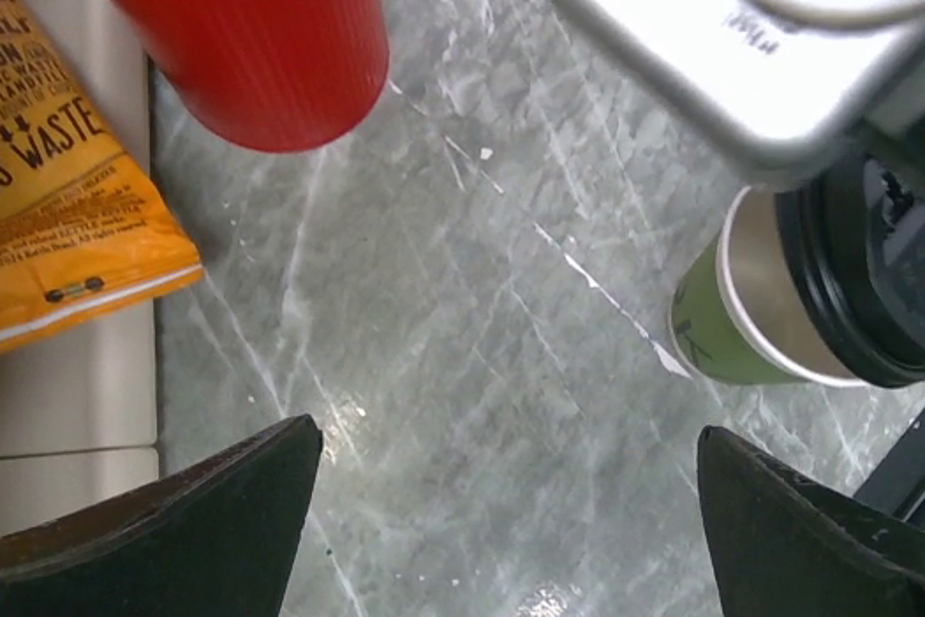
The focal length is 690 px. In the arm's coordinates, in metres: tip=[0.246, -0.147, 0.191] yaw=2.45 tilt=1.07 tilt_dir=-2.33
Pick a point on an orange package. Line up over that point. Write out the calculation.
Orange package: pixel (76, 237)
Going straight down, the gripper lands at: (479, 462)
Gap right in the picture: about -0.153 m
Gap up in the picture: about 0.077 m
Picture right, in the arm's axes = (cos(yaw), sin(yaw)) = (cos(2.45), sin(2.45)) = (-0.770, 0.638)
Picture up, in the arm's axes = (-sin(yaw), cos(yaw)) = (-0.638, -0.770)
Move = gap right * picture right + gap up * picture up = -0.153 * (-0.770, 0.638) + 0.077 * (-0.638, -0.770) = (0.069, -0.157) m
Goal = tip + move = (0.246, -0.147) + (0.069, -0.157) = (0.315, -0.304) m
Length of the move = sqrt(0.069^2 + (-0.157)^2) = 0.171 m
Already lined up (within 0.02 m)? 0.171 >= 0.02, so no
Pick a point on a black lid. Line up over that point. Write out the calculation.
Black lid: pixel (892, 281)
Going straight down, the gripper lands at: (479, 462)
Gap right in the picture: about 0.113 m
Gap up in the picture: about 0.050 m
Picture right, in the arm's axes = (cos(yaw), sin(yaw)) = (cos(2.45), sin(2.45)) = (-0.770, 0.638)
Picture up, in the arm's axes = (-sin(yaw), cos(yaw)) = (-0.638, -0.770)
Move = gap right * picture right + gap up * picture up = 0.113 * (-0.770, 0.638) + 0.050 * (-0.638, -0.770) = (-0.119, 0.034) m
Goal = tip + move = (0.246, -0.147) + (-0.119, 0.034) = (0.127, -0.113) m
Length of the move = sqrt((-0.119)^2 + 0.034^2) = 0.124 m
Already lined up (within 0.02 m)? 0.124 >= 0.02, so no
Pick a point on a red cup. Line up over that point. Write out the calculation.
Red cup: pixel (261, 20)
Going straight down, the gripper lands at: (479, 462)
Gap right in the picture: about -0.084 m
Gap up in the picture: about 0.149 m
Picture right, in the arm's axes = (cos(yaw), sin(yaw)) = (cos(2.45), sin(2.45)) = (-0.770, 0.638)
Picture up, in the arm's axes = (-sin(yaw), cos(yaw)) = (-0.638, -0.770)
Move = gap right * picture right + gap up * picture up = -0.084 * (-0.770, 0.638) + 0.149 * (-0.638, -0.770) = (-0.030, -0.168) m
Goal = tip + move = (0.246, -0.147) + (-0.030, -0.168) = (0.216, -0.315) m
Length of the move = sqrt((-0.030)^2 + (-0.168)^2) = 0.171 m
Already lined up (within 0.02 m)? 0.171 >= 0.02, so no
